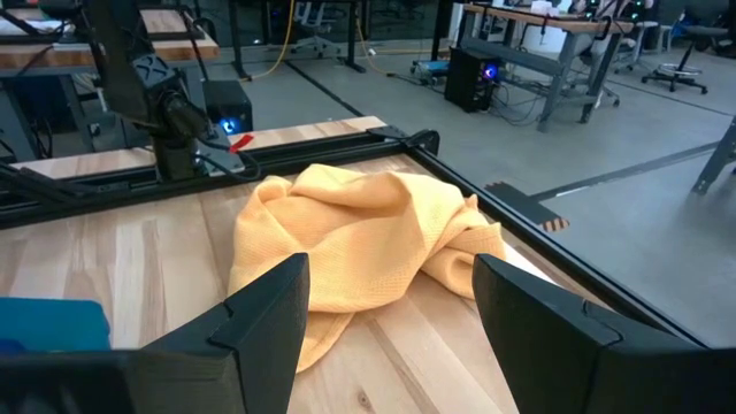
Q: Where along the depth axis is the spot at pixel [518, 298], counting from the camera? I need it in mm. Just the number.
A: 82
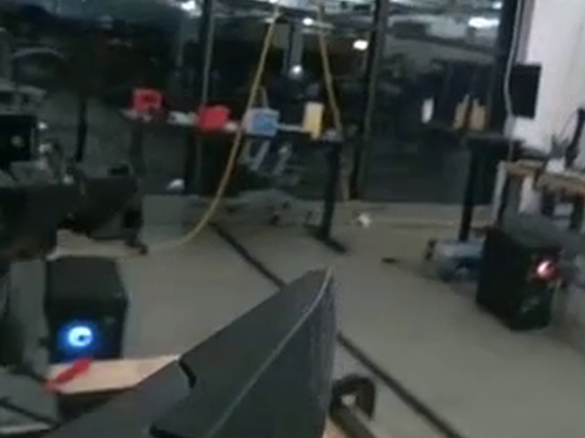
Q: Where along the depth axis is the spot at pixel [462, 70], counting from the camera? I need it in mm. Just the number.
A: 5354
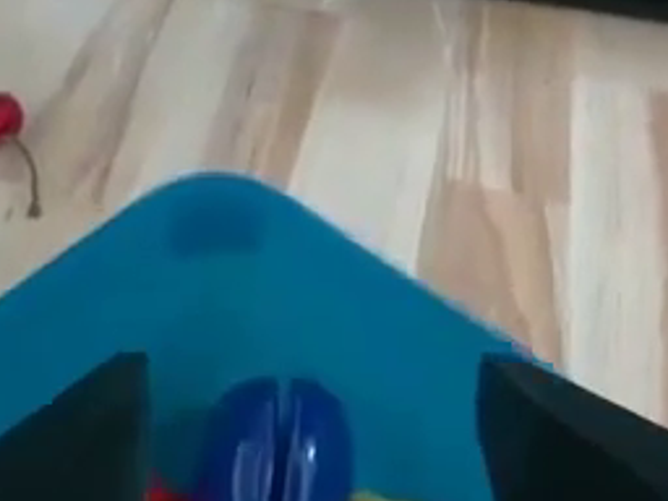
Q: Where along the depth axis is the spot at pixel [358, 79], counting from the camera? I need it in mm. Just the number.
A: 305
